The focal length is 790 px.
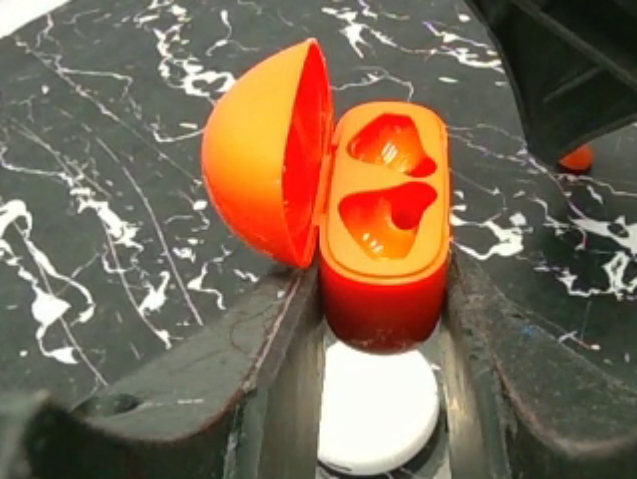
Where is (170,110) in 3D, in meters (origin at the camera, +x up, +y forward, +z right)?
(0.072, 0.438, -0.081)

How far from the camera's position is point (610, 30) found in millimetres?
240

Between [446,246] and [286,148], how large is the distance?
0.095ft

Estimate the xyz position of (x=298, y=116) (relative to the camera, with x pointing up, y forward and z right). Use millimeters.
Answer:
(20, 127, -3)

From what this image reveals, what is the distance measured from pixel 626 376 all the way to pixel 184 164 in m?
0.236

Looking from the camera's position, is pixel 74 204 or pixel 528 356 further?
pixel 74 204

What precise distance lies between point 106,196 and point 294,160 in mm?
295

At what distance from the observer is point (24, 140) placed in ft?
1.466

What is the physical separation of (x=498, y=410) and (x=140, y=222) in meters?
0.323

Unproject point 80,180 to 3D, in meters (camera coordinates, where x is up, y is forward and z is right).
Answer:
(0.031, 0.413, -0.121)

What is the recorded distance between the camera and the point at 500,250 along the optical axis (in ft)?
1.051

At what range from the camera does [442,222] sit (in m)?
0.123

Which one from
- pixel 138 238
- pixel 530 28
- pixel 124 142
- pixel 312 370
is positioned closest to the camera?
pixel 312 370

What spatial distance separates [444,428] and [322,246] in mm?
168

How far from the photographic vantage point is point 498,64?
40.3 centimetres

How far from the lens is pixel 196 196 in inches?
15.14

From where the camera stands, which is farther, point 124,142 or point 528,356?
point 124,142

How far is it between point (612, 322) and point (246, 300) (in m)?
0.207

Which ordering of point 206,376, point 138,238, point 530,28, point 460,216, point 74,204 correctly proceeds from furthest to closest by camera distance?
1. point 74,204
2. point 138,238
3. point 460,216
4. point 530,28
5. point 206,376

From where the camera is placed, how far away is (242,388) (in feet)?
0.278

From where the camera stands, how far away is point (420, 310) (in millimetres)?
120

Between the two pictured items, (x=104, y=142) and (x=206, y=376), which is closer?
(x=206, y=376)

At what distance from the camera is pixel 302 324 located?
0.111 m
